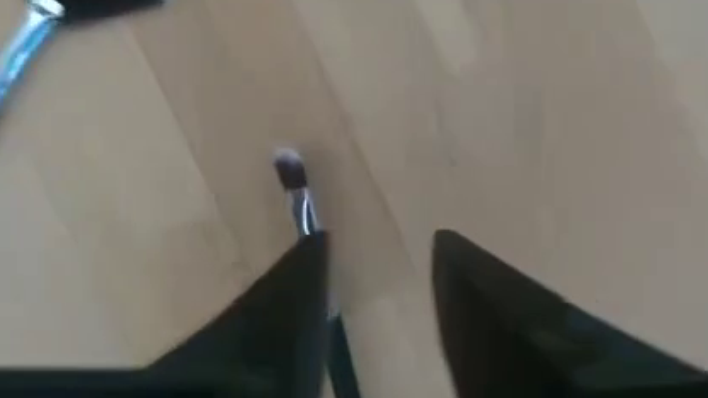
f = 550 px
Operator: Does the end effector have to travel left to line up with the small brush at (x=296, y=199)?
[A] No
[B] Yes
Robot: B
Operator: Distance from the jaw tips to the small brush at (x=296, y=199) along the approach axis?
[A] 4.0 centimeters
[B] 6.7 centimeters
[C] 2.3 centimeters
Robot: B
